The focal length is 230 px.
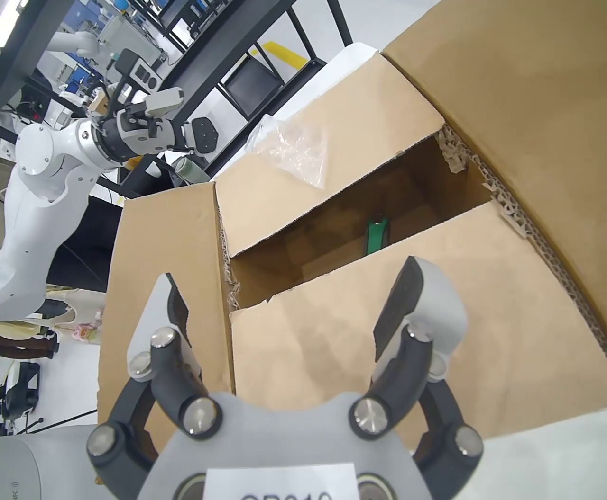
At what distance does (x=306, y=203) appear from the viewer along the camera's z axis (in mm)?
218

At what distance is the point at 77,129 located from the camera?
0.306m

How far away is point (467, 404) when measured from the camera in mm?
119

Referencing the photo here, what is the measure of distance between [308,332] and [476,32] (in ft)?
0.885

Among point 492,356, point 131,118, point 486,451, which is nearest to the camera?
point 492,356

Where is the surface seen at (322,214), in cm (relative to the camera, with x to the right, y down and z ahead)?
(4.8, -6.4, 37.6)

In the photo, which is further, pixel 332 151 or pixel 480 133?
pixel 332 151

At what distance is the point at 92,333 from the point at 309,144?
1377 mm

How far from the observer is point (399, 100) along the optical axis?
0.184m

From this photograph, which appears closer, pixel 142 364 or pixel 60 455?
pixel 142 364

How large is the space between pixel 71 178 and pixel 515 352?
52.9cm

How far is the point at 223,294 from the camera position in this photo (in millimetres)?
226

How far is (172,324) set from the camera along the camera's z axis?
0.275 feet

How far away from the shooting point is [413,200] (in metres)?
0.305

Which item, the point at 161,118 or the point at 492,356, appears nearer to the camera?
the point at 492,356

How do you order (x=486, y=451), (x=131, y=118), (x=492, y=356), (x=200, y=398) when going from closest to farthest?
(x=200, y=398) < (x=492, y=356) < (x=486, y=451) < (x=131, y=118)

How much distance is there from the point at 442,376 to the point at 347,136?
0.660 feet

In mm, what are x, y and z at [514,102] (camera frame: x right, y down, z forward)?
(142, -98, 129)

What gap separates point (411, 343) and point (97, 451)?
96mm

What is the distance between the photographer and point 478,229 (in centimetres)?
13.3

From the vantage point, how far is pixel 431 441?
69 millimetres

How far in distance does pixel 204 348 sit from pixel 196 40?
100.6 centimetres

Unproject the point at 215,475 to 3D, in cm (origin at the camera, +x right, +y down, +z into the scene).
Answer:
(-1.8, 5.3, 5.4)
